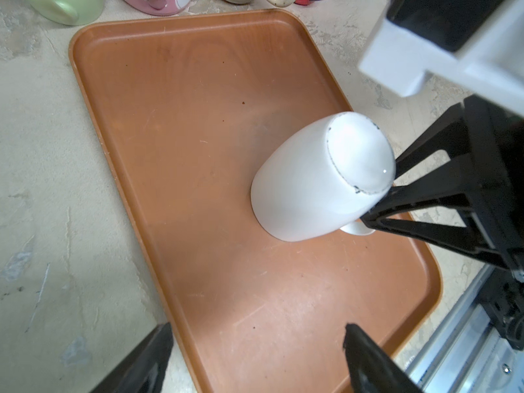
If the camera were centred on the pale green mug @ <82, 14> and should pan to centre the white mug @ <326, 175>, which pan direction would be an error, left or right?
Left
To nest the pale green mug @ <82, 14> onto the white mug @ <326, 175>, which horizontal direction must the pale green mug @ <82, 14> move as the camera sees it: right or left?
Right
Counting pixel rows from the top of the image, which of the white mug @ <326, 175> or the pale green mug @ <82, 14> has the lower row index?
The pale green mug
